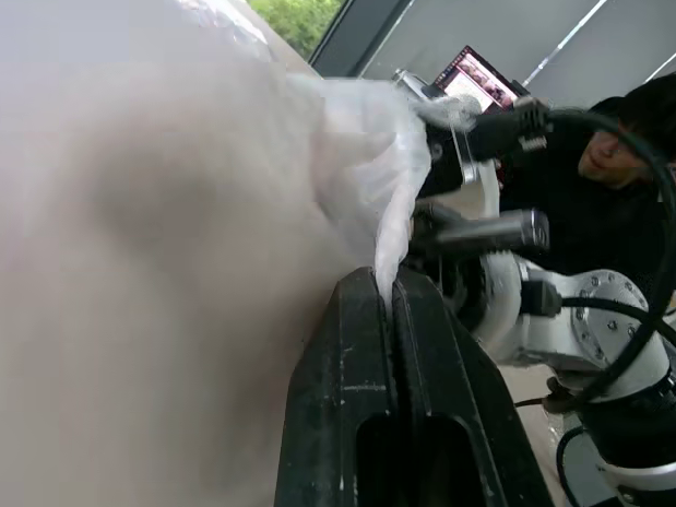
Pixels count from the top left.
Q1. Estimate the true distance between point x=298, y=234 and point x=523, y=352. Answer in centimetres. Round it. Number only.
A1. 17

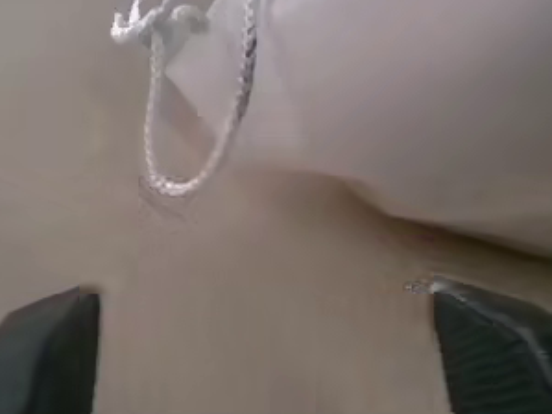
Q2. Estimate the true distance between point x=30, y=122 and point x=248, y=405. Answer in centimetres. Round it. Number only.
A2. 9

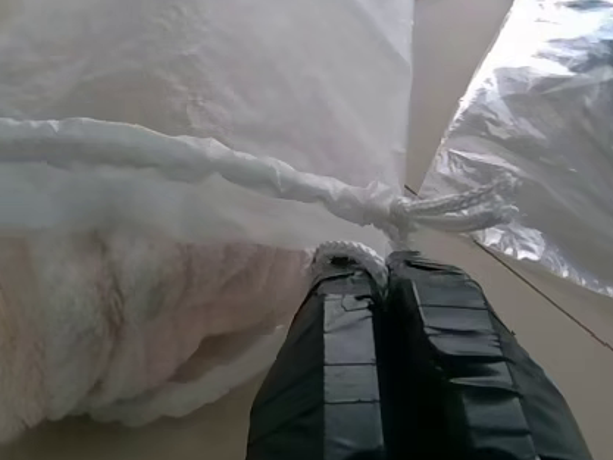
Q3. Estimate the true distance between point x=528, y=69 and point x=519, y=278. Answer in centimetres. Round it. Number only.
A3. 12

